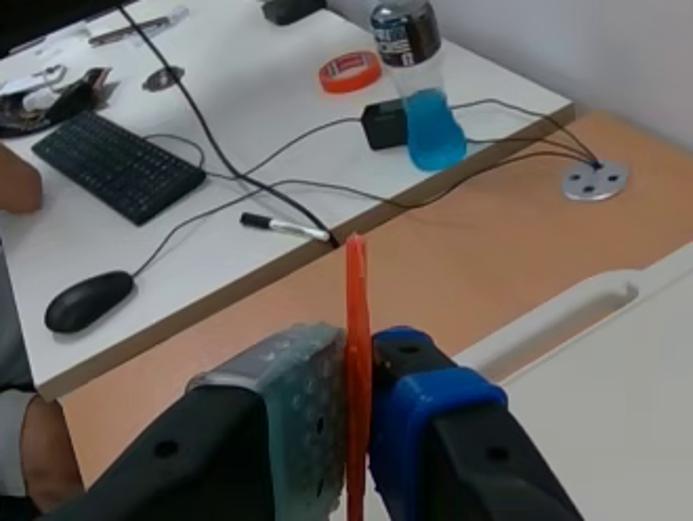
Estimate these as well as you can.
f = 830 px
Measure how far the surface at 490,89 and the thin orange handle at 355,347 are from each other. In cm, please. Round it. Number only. 101
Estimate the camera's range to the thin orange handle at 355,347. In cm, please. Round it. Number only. 12
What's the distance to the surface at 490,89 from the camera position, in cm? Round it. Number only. 108
